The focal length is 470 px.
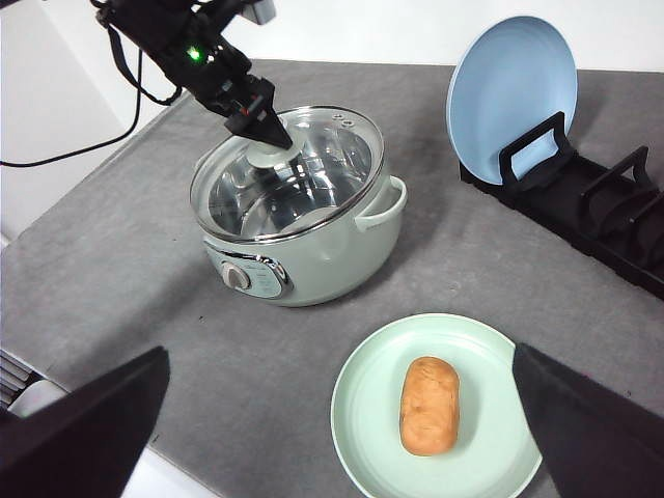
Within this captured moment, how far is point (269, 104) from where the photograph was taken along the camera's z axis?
484 millimetres

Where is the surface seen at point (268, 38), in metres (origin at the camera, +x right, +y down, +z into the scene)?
(-0.164, -0.469, 1.059)

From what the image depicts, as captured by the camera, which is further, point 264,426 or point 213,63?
point 264,426

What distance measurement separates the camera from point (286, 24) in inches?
39.56

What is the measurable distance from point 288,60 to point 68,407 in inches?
42.44

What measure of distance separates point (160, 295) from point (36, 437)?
62.3 centimetres

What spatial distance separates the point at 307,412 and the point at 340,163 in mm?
324

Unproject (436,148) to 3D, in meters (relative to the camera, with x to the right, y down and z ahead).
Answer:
(0.148, -0.154, 0.730)

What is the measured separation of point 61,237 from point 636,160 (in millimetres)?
869

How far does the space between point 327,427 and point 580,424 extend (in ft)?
1.375

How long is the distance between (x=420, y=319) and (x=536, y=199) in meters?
0.230

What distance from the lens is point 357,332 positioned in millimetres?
544

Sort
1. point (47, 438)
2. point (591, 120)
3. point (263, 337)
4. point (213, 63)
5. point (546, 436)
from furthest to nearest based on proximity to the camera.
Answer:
1. point (591, 120)
2. point (263, 337)
3. point (213, 63)
4. point (546, 436)
5. point (47, 438)

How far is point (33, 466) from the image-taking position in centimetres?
7.4

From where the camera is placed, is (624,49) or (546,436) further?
(624,49)

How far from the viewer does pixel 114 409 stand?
9.5 cm

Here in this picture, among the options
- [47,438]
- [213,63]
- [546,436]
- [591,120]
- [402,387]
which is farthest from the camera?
[591,120]

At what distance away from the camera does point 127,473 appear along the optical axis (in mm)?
95

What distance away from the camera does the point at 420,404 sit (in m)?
0.414

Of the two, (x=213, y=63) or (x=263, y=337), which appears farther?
(x=263, y=337)

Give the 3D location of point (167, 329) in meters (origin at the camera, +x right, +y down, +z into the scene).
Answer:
(-0.228, 0.107, 0.619)

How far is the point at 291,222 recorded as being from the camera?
665 mm

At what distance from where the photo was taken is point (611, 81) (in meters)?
0.730
